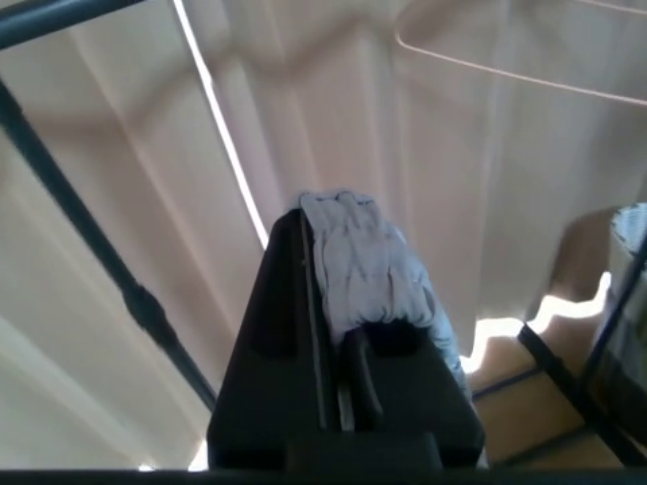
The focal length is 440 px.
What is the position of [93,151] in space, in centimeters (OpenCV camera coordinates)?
(-28.1, -11.2, 51.2)

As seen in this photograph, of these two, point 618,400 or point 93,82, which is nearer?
point 93,82

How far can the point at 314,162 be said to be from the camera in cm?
65.8

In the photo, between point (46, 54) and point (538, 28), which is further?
point (538, 28)

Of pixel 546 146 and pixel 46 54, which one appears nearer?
pixel 46 54

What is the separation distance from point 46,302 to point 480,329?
1006 mm

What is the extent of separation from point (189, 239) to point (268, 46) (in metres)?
0.32

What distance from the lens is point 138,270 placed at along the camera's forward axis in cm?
63.5

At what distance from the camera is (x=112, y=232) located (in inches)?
22.62

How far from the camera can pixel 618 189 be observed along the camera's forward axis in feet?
3.19

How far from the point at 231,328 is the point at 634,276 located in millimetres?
721

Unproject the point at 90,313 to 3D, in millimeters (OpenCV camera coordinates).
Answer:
(-375, 113, 675)

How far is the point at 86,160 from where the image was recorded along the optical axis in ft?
1.67

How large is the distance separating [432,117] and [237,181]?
30.7cm

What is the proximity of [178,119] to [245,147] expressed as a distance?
0.09 metres

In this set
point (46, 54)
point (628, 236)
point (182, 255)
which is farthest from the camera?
point (628, 236)

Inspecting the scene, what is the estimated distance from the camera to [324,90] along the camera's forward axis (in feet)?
1.89

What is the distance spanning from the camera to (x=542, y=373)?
1158mm

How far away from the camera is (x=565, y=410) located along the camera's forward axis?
1.09 metres

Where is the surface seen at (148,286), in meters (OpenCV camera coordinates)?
(-0.273, 0.067, 0.664)

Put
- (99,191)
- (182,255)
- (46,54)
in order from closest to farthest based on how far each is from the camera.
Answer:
(46,54), (99,191), (182,255)

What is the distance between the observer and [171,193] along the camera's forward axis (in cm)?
60.5

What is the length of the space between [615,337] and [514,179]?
0.40m
